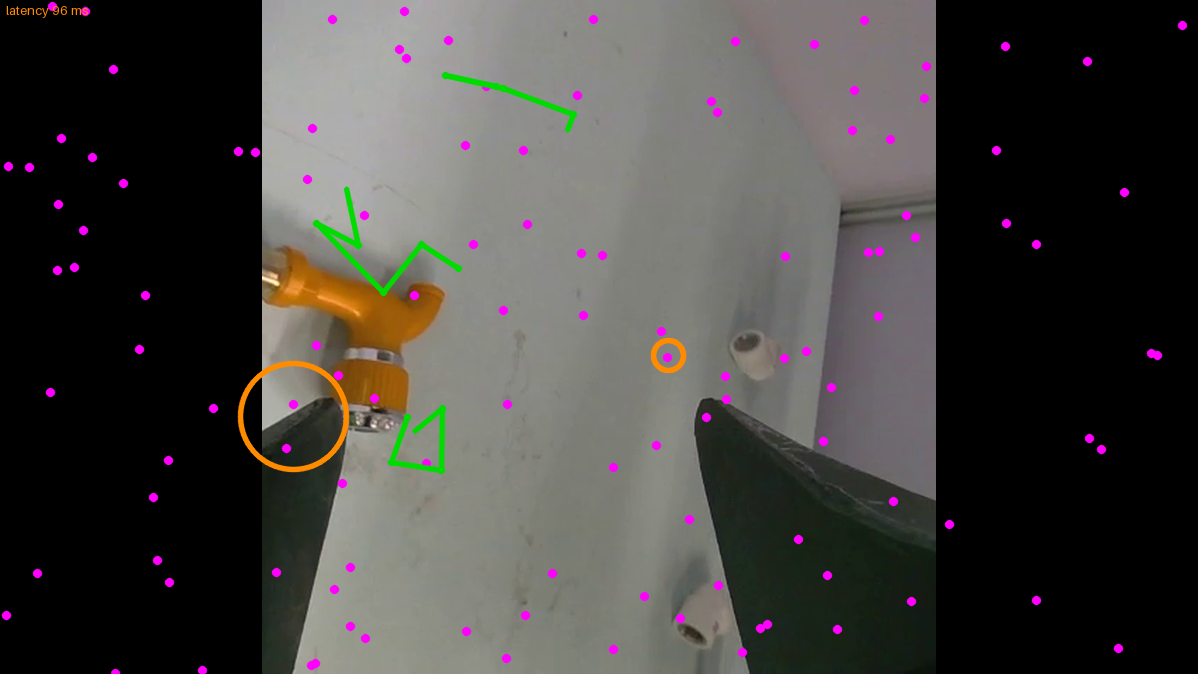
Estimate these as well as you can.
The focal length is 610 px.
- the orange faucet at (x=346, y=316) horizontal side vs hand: left
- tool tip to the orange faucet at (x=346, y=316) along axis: 110 mm
